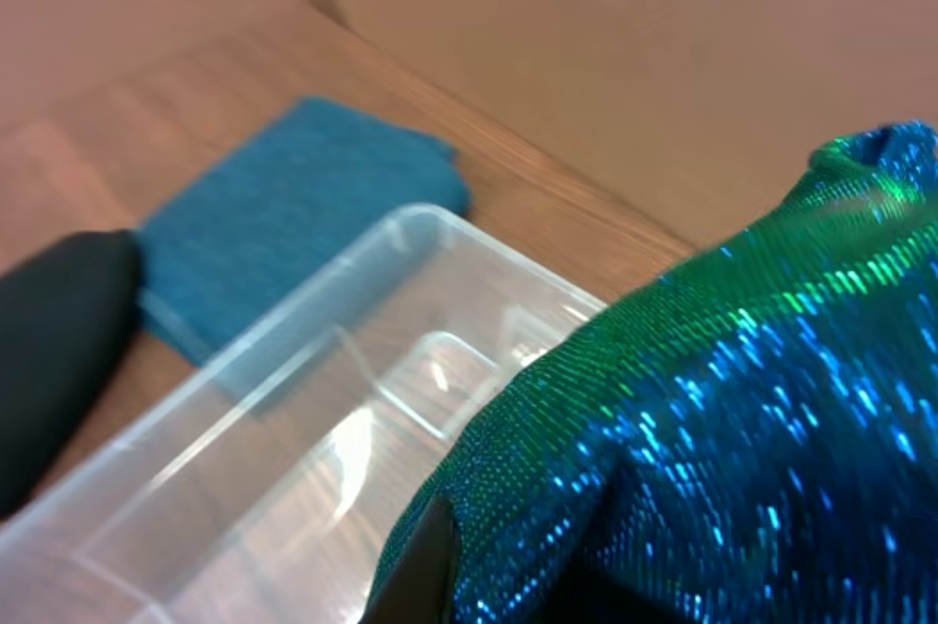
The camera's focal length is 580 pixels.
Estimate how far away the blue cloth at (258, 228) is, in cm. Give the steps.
Physical size ≈ 28.4 cm
Edge pixels: (141, 297), (421, 134)
Apparent size = √((421 − 141)² + (297 − 134)²) = 324 px
Distance from the camera = focal length × physical size / apparent size = 580 × 28.4 / 324 = 50.8 cm
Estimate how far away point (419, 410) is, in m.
0.45
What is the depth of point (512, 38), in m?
0.56
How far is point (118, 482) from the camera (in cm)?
32.1
